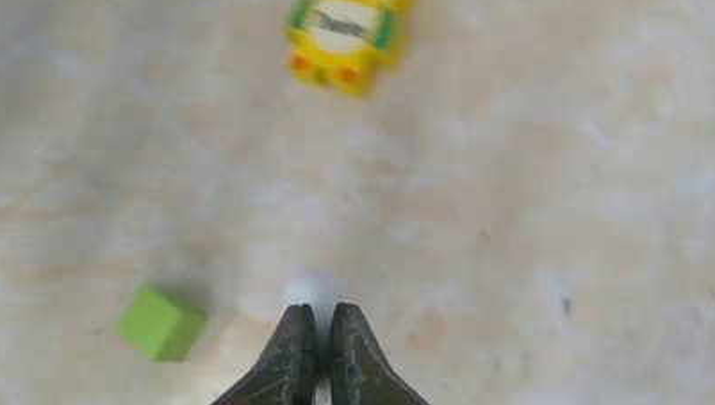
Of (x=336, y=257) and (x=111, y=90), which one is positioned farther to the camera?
(x=111, y=90)

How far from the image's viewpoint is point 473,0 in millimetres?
352

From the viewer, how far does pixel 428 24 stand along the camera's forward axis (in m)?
0.356

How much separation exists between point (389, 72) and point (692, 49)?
129 millimetres

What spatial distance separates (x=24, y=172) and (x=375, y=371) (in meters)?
0.358

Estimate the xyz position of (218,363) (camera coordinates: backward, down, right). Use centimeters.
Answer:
(-35.0, 7.3, -6.4)

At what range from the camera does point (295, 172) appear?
1.183ft

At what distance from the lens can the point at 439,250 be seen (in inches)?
12.99

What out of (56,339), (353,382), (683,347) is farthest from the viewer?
(56,339)

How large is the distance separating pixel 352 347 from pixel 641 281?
0.217 meters

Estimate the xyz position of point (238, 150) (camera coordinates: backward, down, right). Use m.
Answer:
(-0.373, -0.025, -0.058)

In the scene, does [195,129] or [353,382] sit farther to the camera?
[195,129]

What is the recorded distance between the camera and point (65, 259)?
0.390m

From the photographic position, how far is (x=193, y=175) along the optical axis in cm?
37.8

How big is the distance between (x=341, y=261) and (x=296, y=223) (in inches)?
1.12

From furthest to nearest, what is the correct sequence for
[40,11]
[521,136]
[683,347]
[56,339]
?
1. [40,11]
2. [56,339]
3. [521,136]
4. [683,347]

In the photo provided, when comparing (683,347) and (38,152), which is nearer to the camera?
(683,347)

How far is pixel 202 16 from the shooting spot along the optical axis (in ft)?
1.307

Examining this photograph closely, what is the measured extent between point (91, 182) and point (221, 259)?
0.291 ft

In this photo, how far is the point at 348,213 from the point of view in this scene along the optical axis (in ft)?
1.139

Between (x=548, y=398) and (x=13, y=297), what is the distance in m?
0.271

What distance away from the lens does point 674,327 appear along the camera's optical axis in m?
0.294

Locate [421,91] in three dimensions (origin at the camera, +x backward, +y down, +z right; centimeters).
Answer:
(-35.0, -5.0, 2.9)
